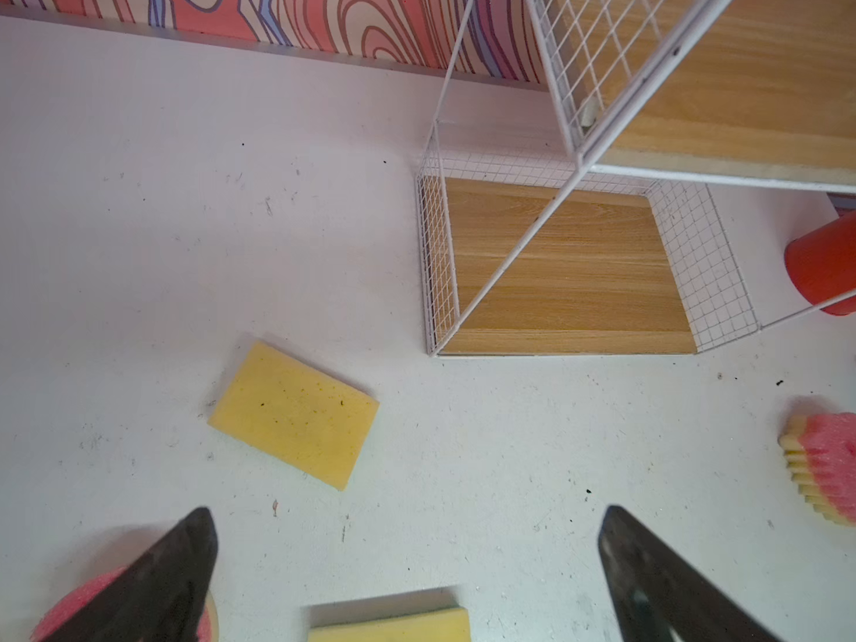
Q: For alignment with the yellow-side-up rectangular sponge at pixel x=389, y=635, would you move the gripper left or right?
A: Left
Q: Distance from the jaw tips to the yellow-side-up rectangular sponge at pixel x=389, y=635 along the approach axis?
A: 8.2cm
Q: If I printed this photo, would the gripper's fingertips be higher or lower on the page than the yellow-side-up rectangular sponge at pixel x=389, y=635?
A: Higher
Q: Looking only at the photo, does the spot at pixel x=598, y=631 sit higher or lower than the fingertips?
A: Lower
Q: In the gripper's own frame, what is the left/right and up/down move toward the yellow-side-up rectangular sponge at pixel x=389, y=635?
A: Left 1.1cm, down 21.9cm
